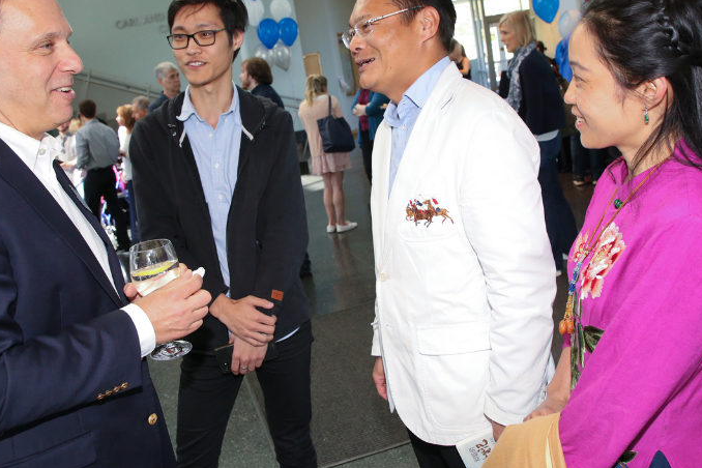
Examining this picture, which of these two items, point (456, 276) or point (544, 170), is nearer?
point (456, 276)

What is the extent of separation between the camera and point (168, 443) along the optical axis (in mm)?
1380

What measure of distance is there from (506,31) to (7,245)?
4.25 meters

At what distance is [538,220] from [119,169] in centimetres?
691

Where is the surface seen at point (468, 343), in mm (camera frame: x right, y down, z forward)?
(259, 240, 1346)

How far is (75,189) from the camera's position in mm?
1360

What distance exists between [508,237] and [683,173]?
36 centimetres

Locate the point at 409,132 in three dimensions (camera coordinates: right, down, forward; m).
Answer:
(0.15, -0.26, 1.52)

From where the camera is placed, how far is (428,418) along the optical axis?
1422 millimetres

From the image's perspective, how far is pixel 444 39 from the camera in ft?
5.04

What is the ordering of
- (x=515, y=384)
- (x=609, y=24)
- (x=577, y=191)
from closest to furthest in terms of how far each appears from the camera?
(x=609, y=24) < (x=515, y=384) < (x=577, y=191)

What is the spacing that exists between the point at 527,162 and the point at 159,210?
1106 mm

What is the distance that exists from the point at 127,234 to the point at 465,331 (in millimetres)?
7018

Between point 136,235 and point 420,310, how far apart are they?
246 inches

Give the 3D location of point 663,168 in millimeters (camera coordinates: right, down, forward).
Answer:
(542, -115, 1054)

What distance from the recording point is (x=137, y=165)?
1838mm

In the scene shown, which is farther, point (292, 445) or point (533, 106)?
point (533, 106)

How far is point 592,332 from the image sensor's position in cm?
113

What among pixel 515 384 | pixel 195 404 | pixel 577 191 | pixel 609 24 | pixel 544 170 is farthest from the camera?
pixel 577 191

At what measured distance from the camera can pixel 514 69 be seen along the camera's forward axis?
4283 millimetres

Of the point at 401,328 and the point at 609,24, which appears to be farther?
the point at 401,328

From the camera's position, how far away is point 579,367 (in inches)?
48.1

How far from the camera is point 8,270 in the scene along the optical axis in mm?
1015
